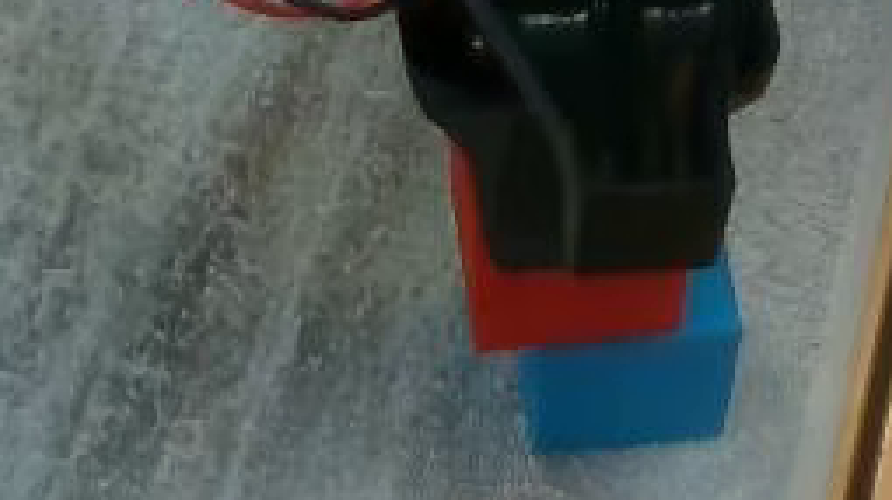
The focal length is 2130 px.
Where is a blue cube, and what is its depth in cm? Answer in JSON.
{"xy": [662, 389], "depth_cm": 42.7}
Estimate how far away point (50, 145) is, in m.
0.48
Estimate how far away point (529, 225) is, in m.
0.34
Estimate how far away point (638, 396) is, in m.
0.43
